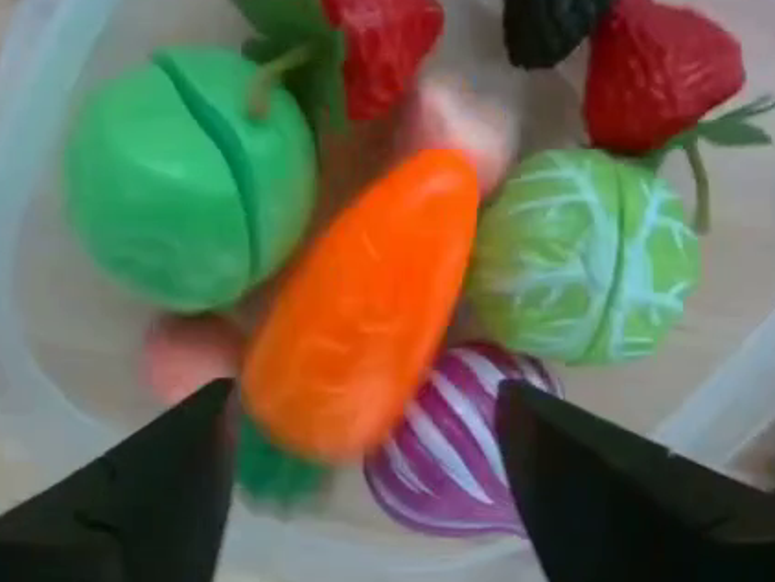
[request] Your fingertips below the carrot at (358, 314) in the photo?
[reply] Yes
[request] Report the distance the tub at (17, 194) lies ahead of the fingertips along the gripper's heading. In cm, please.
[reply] Roughly 5.3 centimetres
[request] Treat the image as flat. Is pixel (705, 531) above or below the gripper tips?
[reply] Below
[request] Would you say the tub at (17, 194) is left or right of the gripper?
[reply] Left
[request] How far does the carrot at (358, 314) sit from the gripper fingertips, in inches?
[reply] Roughly 0.8 inches
